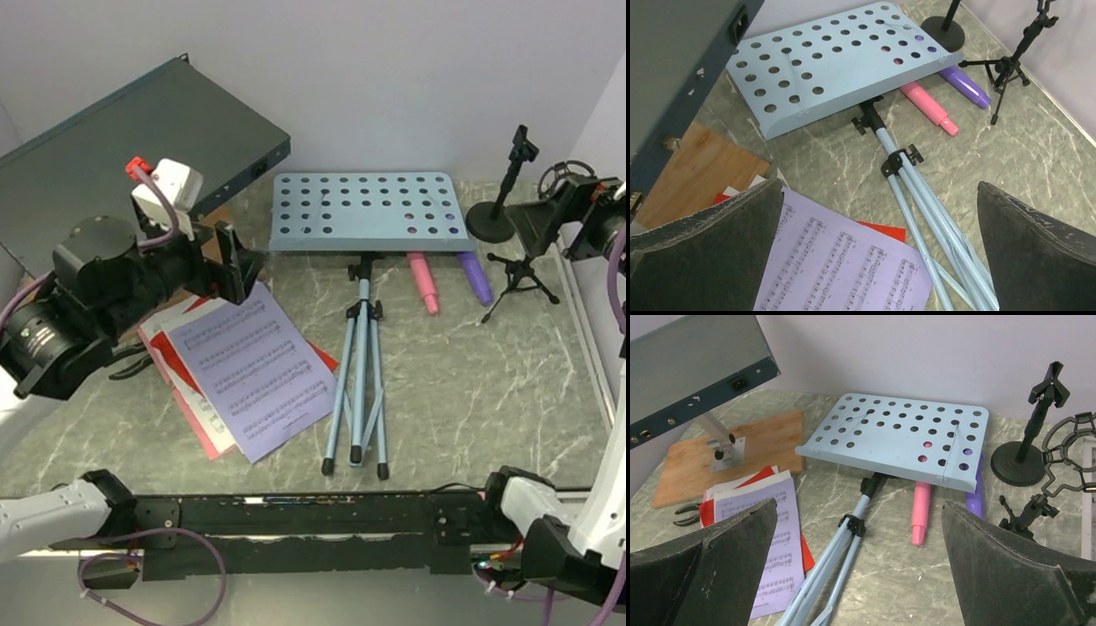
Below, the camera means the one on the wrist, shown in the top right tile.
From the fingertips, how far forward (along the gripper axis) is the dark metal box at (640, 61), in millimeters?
125 mm
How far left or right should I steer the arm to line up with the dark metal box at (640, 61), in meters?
left: 0.183 m
